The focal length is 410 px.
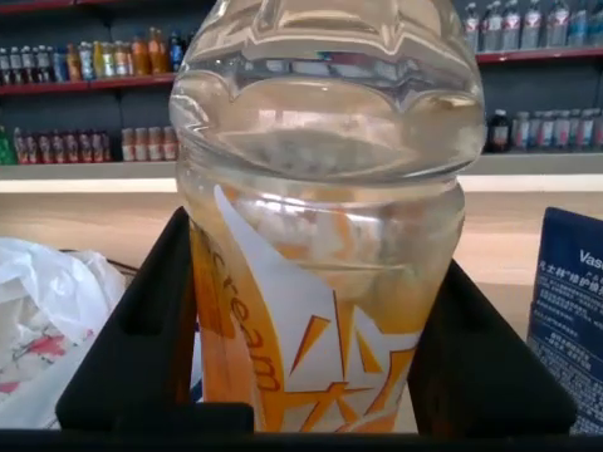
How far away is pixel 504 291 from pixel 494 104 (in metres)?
1.590

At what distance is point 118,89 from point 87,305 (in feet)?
5.688

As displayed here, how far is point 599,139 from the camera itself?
5.813ft

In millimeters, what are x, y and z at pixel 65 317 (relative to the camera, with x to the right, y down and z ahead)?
(-292, 113, 480)

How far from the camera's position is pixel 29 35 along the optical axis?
74.03 inches

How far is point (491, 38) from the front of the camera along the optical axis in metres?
1.754

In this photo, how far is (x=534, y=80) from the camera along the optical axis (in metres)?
1.867

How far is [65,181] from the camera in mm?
535

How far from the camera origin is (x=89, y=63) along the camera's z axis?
5.970 ft

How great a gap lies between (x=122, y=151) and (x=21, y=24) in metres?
0.785

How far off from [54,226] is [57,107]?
1.586m

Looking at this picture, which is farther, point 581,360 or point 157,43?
point 157,43

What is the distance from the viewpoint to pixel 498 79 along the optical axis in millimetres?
1861

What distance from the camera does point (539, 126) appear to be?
1.769m

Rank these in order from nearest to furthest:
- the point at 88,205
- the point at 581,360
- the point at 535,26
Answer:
the point at 581,360, the point at 88,205, the point at 535,26

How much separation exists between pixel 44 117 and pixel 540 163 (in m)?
2.164

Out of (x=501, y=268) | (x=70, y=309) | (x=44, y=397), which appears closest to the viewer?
(x=44, y=397)

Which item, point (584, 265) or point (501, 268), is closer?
point (584, 265)

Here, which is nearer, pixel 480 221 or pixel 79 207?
pixel 480 221

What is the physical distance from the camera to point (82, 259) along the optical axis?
1.676ft

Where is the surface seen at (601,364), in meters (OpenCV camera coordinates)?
(0.163, 0.076, 0.241)

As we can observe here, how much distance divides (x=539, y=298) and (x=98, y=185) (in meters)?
0.504

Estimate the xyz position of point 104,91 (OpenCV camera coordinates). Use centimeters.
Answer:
(-96.0, -65.9, 190.7)
